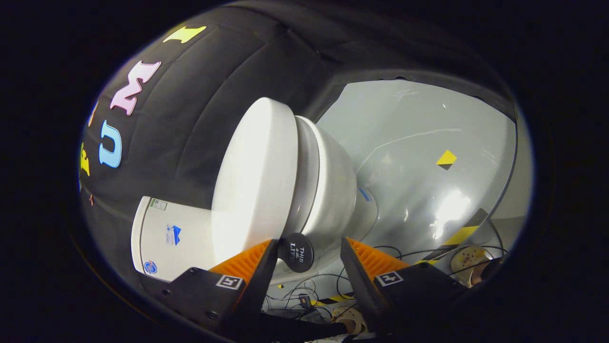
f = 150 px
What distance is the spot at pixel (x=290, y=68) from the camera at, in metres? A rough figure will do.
0.67
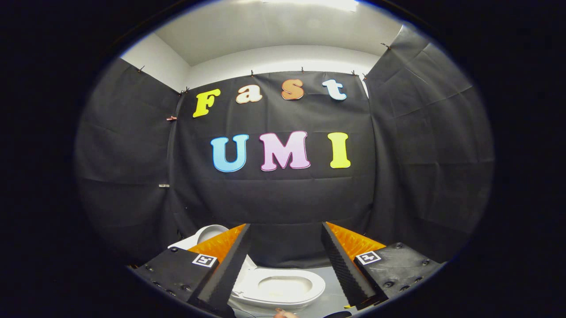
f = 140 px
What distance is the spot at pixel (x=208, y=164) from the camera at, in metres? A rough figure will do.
1.02
